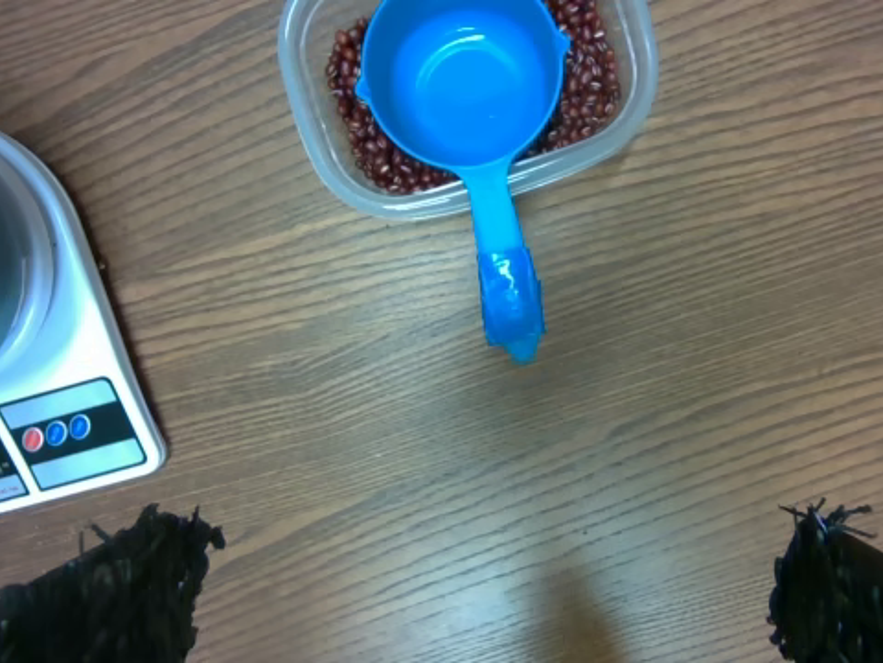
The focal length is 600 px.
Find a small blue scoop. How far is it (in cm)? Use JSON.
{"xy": [464, 56], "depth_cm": 29.1}
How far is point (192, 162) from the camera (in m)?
0.333
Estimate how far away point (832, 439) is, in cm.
35.4
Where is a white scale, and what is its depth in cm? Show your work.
Pixel: (45, 433)
Edge pixels: (40, 162), (40, 501)
Apparent size = 501 - 162 = 339 px
Real size ~ 19.3 cm
Distance = focal length * real size / apparent size = 600 * 19.3 / 339 = 34.2 cm
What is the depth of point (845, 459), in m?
0.356
